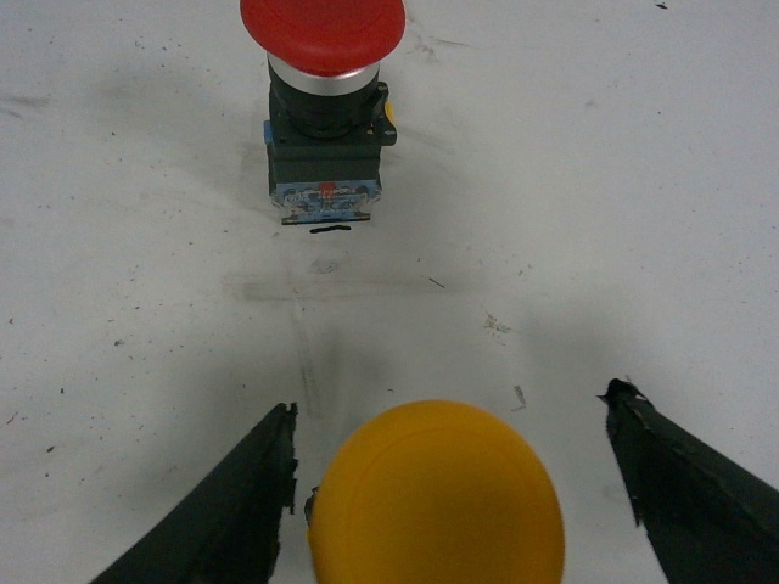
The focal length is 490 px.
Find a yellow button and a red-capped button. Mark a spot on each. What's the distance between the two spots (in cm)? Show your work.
Yellow button: pixel (436, 495), depth ≈ 7.1 cm
Red-capped button: pixel (325, 37), depth ≈ 10.9 cm
Offset across the image ≈ 9.0 cm
Depth offset = 10.9 − 7.1 = 3.8 cm
Distance = √(offset across the image² + depth offset²) = √(9.0² + 3.8²) = 9.8 cm
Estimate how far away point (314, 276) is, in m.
0.164
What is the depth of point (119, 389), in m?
0.141
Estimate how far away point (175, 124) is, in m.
0.179
